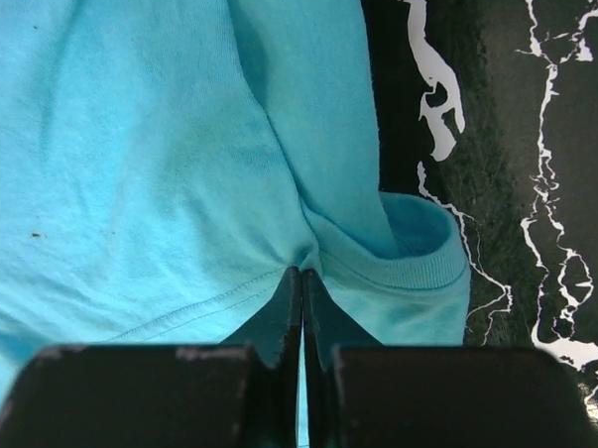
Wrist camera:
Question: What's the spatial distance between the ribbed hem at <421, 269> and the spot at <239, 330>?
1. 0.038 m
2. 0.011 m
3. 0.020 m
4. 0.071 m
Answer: 4

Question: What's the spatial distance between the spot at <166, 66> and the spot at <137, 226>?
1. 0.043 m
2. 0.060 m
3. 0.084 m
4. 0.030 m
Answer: 2

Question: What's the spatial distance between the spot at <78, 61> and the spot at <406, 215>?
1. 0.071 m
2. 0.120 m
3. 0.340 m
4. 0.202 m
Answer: 2

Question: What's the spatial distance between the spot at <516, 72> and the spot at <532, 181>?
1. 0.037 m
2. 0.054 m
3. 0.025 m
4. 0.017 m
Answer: 1

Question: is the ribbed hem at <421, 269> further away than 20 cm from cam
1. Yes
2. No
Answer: 2

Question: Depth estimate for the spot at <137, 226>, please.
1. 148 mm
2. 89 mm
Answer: 1

